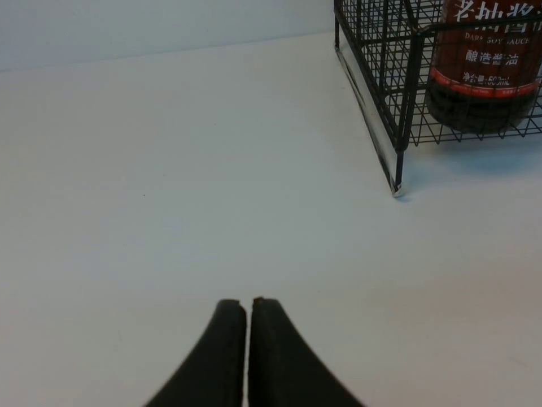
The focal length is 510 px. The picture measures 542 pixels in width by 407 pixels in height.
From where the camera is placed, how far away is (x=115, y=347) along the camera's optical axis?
0.275 m

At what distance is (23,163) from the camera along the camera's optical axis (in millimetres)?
409

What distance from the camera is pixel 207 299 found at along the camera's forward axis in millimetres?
296

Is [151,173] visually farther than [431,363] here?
Yes

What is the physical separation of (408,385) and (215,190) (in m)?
0.186

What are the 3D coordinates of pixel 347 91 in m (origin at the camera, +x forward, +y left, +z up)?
(0.466, -0.068, 0.100)

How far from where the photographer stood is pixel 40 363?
269 mm

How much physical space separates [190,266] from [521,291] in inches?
7.48

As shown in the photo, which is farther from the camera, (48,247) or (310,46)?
(310,46)

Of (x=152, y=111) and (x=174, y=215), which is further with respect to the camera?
(x=152, y=111)

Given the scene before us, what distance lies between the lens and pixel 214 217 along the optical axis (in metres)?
0.349

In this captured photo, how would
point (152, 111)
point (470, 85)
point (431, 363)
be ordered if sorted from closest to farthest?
point (431, 363)
point (470, 85)
point (152, 111)

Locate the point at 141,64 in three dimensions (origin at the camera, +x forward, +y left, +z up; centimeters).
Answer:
(53.3, 13.6, 14.6)

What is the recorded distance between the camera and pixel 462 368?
25.9cm

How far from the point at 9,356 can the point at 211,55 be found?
1.207ft

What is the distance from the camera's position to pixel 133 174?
0.389 metres

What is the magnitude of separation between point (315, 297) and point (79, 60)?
42.4cm

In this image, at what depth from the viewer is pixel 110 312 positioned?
292 mm

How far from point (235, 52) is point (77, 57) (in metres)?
0.182

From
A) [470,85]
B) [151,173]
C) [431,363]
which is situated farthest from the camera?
[151,173]

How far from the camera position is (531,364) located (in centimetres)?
25.9

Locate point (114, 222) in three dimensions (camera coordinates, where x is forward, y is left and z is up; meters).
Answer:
(0.350, 0.109, -0.013)
